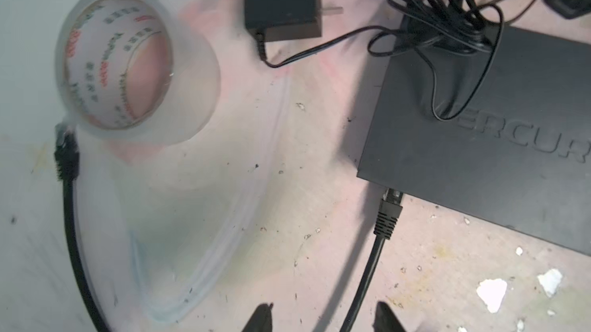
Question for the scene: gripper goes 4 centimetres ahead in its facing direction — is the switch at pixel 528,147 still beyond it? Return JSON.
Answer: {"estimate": true}
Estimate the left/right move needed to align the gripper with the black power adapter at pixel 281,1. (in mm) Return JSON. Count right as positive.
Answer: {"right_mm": -23}
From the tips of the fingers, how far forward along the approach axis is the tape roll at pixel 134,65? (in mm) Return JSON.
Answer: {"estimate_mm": 167}
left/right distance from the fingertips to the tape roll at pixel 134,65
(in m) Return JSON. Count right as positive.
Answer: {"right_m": -0.148}
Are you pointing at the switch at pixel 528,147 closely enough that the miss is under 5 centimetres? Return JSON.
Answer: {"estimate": false}
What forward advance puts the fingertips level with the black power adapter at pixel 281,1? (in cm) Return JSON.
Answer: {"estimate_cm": 13.4}
